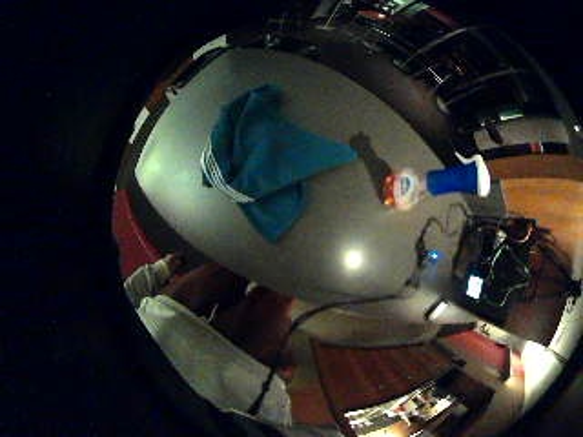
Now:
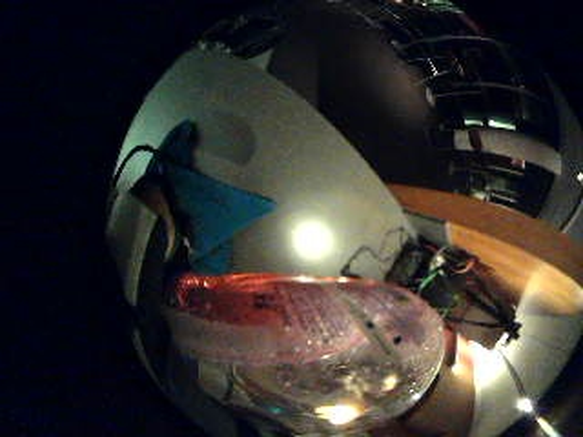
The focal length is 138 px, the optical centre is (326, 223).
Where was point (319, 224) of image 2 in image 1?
hidden
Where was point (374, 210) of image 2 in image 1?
hidden
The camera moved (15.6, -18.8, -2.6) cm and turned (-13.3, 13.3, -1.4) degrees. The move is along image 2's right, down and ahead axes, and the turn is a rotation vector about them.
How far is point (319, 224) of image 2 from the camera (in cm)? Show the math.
Match in image 1: hidden, so can't triangulate
Depth ~ 42.4 cm
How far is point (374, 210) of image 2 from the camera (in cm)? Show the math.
Match in image 1: hidden, so can't triangulate
Depth ~ 50.2 cm
